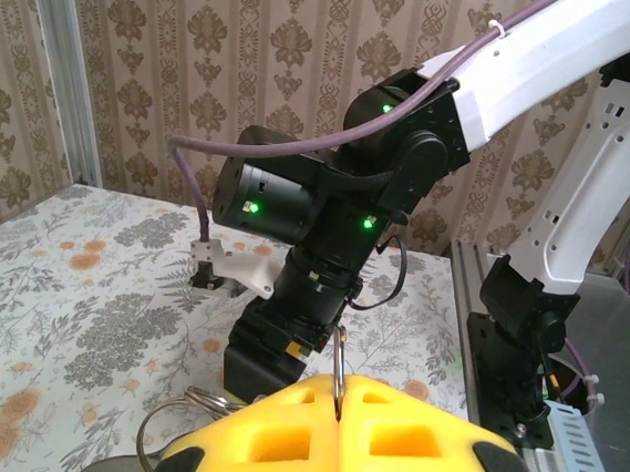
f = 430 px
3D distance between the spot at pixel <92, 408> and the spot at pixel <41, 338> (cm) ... 12.7
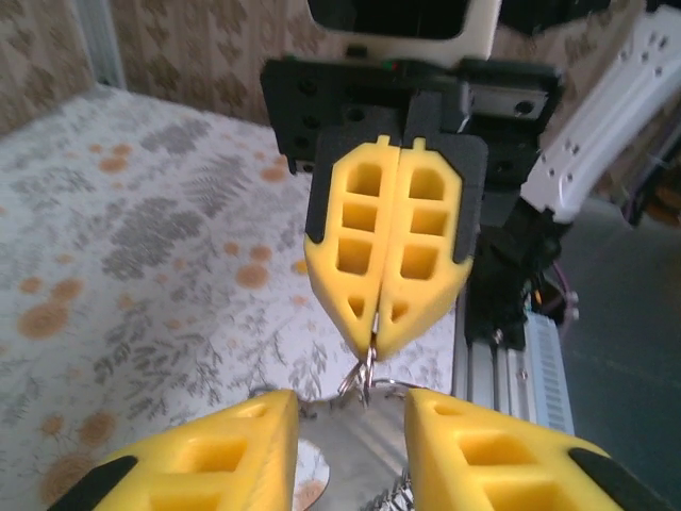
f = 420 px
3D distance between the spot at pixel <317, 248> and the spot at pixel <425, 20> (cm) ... 7.6
